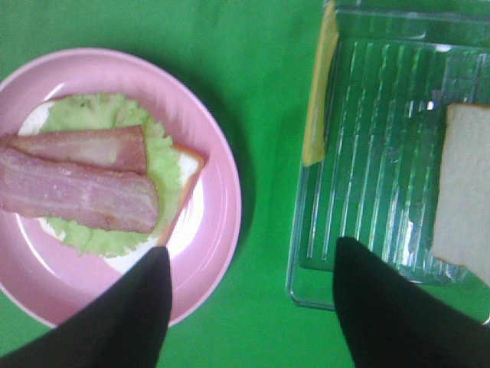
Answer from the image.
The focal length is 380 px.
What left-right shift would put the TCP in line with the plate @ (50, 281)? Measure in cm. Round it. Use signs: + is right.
-16
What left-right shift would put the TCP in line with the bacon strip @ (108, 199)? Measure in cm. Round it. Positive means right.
-10
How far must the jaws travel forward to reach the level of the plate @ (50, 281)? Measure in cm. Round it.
16
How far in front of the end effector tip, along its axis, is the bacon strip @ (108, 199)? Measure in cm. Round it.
16
